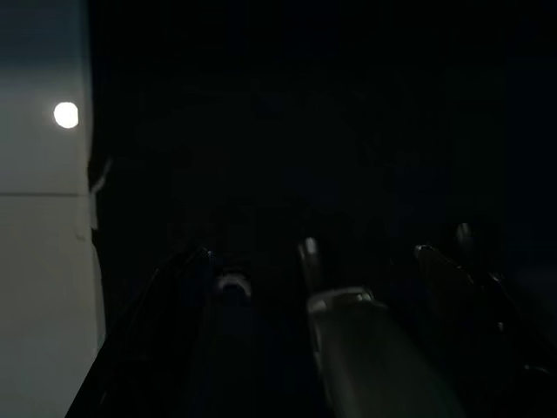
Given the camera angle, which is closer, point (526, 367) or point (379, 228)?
point (526, 367)

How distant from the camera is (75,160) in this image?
0.667 meters

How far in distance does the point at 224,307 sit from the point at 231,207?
189 mm

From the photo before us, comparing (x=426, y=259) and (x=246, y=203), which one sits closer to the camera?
(x=426, y=259)

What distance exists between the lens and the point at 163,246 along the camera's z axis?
26.30 inches

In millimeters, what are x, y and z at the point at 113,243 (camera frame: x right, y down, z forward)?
(-321, 71, 673)

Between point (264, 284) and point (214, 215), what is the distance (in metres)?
0.157

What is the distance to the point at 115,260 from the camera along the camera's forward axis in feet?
2.216

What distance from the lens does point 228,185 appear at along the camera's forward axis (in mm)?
653

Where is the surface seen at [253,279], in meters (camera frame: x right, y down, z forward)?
(-0.052, 0.136, 0.659)

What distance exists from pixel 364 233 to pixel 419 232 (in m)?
0.100

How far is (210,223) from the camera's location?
25.96 inches

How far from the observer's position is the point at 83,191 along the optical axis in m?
0.670

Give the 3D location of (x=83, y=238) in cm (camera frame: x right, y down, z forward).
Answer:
(-38.0, 6.2, 67.7)

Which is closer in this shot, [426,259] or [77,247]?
[426,259]

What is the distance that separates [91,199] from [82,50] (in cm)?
27.8

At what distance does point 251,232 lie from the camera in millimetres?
655

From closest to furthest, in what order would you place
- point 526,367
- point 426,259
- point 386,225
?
1. point 526,367
2. point 426,259
3. point 386,225

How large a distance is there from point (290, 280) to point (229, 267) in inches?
4.56

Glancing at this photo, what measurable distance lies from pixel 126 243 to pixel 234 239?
0.208 metres

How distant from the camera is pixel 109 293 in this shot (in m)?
0.681

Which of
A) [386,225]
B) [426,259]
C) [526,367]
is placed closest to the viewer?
[526,367]

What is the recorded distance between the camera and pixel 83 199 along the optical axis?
67.1 cm
